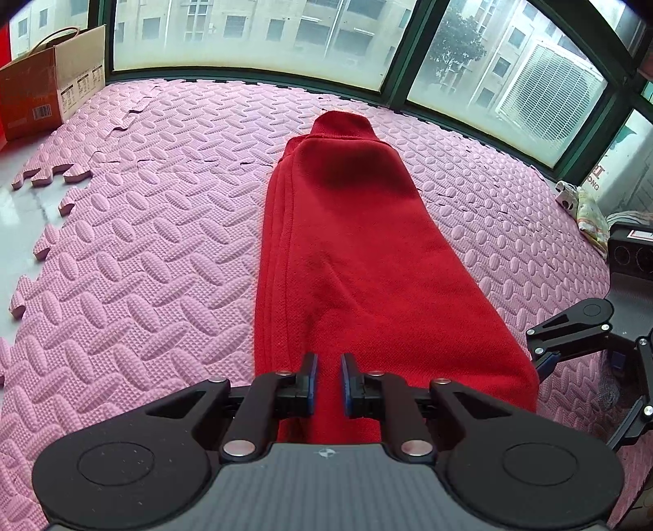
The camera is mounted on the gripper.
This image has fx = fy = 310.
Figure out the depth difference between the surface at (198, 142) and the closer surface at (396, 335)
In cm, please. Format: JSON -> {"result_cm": 10.9}
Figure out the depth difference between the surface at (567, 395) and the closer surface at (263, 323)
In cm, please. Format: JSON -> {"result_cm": 4.4}
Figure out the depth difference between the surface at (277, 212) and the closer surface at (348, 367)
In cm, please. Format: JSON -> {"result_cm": 8.9}
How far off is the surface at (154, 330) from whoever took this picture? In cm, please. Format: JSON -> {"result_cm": 16.3}
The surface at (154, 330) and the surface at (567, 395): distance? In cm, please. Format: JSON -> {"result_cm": 35.4}
